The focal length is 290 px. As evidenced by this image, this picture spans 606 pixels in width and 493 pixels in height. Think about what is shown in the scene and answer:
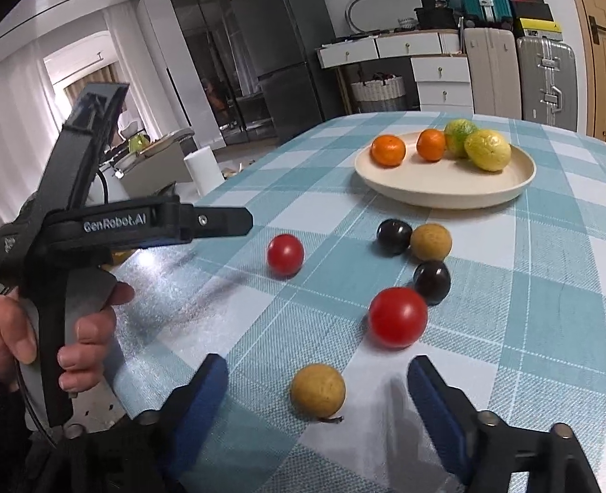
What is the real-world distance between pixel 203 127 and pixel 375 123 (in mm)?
2695

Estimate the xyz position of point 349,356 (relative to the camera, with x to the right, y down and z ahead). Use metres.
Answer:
(0.023, 0.054, 0.132)

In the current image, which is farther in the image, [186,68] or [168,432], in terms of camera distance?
[186,68]

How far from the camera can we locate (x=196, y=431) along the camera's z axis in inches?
2.92

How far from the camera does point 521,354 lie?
0.327 feet

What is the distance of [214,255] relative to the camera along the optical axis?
255 millimetres

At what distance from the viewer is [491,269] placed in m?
0.148

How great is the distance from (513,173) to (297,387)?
0.276m

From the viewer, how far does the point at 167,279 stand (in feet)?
0.823

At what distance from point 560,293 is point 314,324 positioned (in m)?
0.151

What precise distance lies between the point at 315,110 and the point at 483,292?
194.9cm

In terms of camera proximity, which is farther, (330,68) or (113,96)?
(330,68)

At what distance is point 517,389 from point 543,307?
2.17 inches

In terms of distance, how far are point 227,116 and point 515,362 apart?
281.6 centimetres

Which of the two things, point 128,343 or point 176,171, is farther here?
point 176,171

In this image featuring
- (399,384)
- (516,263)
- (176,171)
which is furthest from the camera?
(176,171)

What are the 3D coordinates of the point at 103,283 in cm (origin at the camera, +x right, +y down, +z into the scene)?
(-13.4, 1.9, 15.8)

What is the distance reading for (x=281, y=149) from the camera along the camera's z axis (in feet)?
1.624

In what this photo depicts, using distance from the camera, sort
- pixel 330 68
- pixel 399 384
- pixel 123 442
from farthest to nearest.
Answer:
pixel 330 68, pixel 399 384, pixel 123 442

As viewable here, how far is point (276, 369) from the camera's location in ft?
0.455

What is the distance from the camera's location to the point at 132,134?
2.960 metres

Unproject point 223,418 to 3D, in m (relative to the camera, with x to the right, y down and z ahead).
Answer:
(-0.042, 0.085, 0.121)

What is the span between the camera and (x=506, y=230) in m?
0.171
